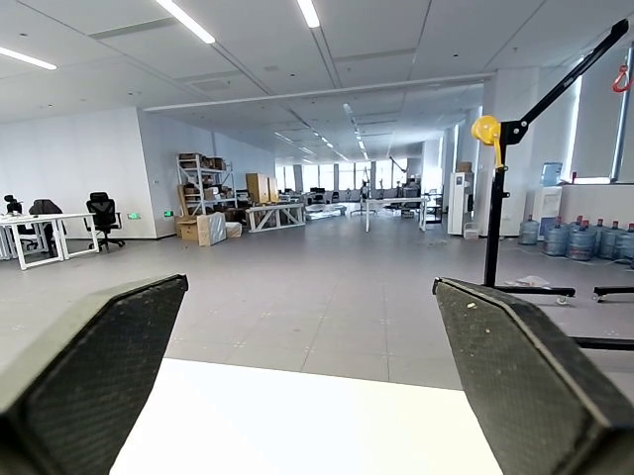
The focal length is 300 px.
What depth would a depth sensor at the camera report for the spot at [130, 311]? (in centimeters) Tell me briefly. It's roughly 7 cm from the lens.
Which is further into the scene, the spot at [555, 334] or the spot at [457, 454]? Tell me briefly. I'd go with the spot at [457, 454].
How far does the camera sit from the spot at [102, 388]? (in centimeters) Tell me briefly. The spot at [102, 388] sits about 7 cm away.
